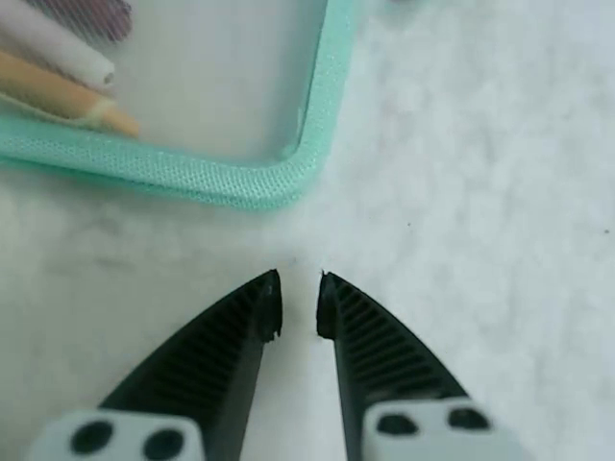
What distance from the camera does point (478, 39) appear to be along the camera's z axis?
0.184 m

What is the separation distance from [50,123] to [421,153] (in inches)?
5.39

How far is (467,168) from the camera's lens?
0.178 metres

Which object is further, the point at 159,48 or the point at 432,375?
the point at 159,48

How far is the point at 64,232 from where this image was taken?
160 mm

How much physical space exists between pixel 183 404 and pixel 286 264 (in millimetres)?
83

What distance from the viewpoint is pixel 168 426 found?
0.250 ft

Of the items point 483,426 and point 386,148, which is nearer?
point 483,426

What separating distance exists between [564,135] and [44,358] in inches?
8.61

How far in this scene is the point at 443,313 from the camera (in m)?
0.169

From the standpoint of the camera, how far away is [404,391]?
9.0 centimetres

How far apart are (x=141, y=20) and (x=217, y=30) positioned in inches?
1.17

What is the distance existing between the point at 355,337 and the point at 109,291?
9.8 centimetres

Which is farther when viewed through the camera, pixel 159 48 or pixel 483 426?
pixel 159 48

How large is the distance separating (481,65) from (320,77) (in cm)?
7.4

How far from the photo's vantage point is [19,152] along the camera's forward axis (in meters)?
0.147

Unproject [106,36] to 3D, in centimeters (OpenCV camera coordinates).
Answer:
(-8.0, -7.5, 16.6)

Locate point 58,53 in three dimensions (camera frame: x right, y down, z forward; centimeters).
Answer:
(-8.8, -6.1, 14.8)

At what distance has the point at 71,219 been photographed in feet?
0.526

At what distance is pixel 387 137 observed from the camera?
17.6cm

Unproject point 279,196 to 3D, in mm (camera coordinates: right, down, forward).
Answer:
(-13, -12, 154)
